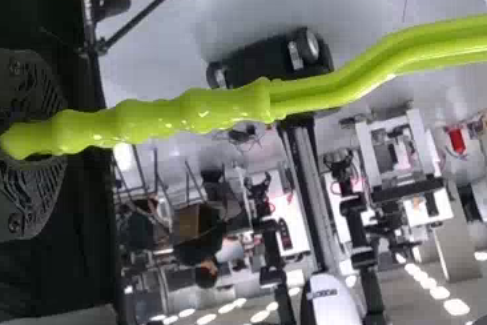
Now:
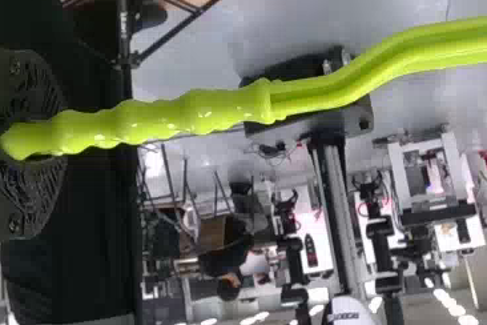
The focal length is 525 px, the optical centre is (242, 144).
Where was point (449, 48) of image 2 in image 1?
moved
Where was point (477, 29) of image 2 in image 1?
moved
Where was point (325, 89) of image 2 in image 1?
moved
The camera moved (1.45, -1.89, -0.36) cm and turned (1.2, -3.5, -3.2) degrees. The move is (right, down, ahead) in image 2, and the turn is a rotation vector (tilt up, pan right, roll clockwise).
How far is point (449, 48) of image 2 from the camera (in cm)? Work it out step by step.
Same point in image 1: it moved, so can't triangulate
Depth ~ 16.6 cm
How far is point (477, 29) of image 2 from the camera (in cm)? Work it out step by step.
Same point in image 1: it moved, so can't triangulate
Depth ~ 16.5 cm
